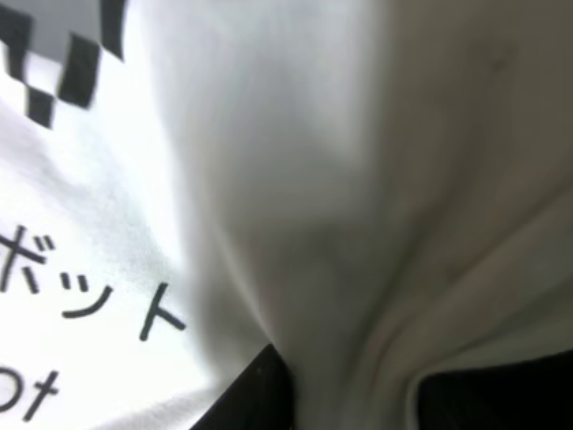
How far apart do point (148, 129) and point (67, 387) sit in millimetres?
62

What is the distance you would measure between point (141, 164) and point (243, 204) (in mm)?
22

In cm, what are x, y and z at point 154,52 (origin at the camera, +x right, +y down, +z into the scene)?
(-2.4, -3.0, 8.6)

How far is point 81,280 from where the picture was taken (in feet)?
0.332

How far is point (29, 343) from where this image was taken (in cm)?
10.5

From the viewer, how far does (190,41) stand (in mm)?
84

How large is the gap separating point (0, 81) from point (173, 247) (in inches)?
1.77

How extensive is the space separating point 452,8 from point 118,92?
0.208 ft

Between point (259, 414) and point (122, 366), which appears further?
point (122, 366)

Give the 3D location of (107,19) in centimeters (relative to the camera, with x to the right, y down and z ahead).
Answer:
(-3.2, -3.6, 8.5)

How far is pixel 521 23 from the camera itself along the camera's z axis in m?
0.069

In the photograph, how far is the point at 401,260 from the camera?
0.277 feet

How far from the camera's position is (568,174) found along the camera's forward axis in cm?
7.4

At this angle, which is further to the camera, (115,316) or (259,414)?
(115,316)

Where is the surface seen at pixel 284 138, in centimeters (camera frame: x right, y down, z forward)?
(0.0, -1.5, 8.5)

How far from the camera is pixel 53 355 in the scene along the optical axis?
0.105 m

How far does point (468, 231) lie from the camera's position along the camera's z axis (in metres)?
0.081

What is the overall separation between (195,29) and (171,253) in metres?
0.045

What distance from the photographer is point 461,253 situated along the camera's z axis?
0.268 ft

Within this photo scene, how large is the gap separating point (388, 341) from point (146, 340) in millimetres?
53

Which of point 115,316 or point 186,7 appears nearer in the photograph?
point 186,7
